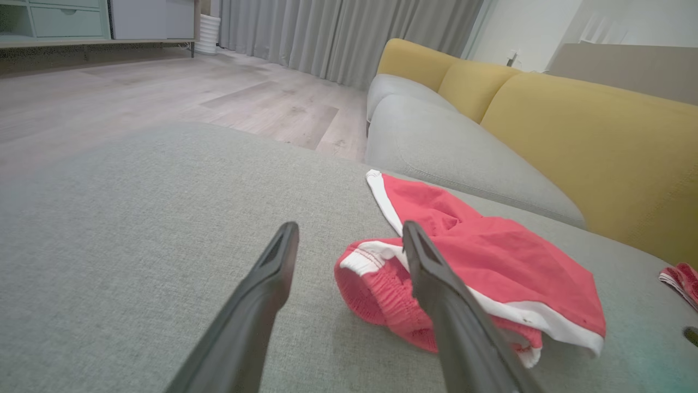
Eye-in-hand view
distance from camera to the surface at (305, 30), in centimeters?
326.0 cm.
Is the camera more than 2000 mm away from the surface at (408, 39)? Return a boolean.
True
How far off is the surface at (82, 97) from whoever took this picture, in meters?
1.226 m.
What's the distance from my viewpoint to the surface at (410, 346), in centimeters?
19.1 cm.
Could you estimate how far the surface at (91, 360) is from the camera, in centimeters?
14.0 cm.
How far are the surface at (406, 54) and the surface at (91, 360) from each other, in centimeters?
293.5 cm.
